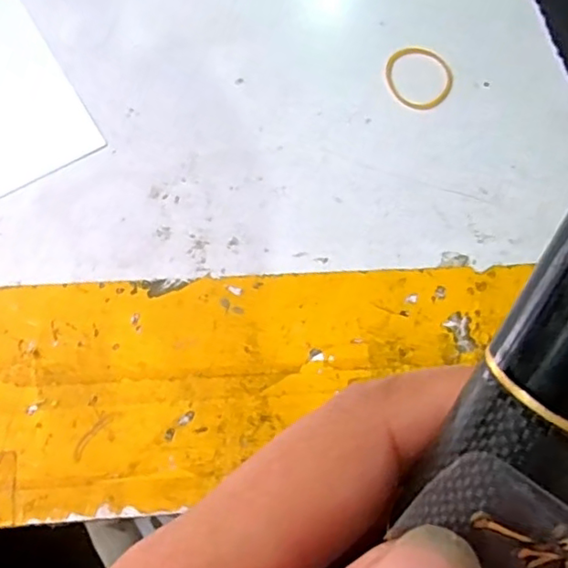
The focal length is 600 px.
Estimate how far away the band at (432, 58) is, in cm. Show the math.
Opposite edges: (384, 78), (453, 78)
True size ≈ 4.0 cm
Size in the image = 453 - 384 = 69 px
Distance from the camera = focal length × true size / size in the image = 600 × 4.0 / 69 = 34.8 cm
